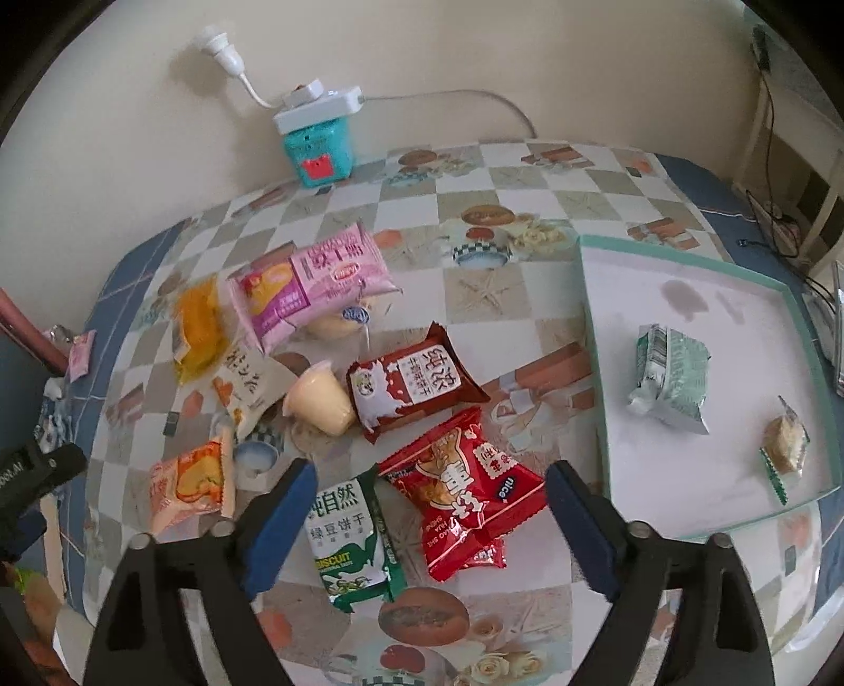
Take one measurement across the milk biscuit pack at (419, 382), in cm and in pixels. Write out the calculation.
Real span ≈ 7.1 cm
Edges: (357, 416), (460, 361)
Apparent span = sqrt((460 - 357)^2 + (416 - 361)^2) = 117 px
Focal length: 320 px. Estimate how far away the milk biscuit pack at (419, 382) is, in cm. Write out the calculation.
Distance = focal length * real span / apparent span = 320 * 7.1 / 117 = 19.4 cm
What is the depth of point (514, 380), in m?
0.214
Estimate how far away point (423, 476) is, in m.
0.166
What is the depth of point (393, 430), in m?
0.209
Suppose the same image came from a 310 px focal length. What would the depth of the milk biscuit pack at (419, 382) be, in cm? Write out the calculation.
Distance = focal length * real span / apparent span = 310 * 7.1 / 117 = 18.8 cm
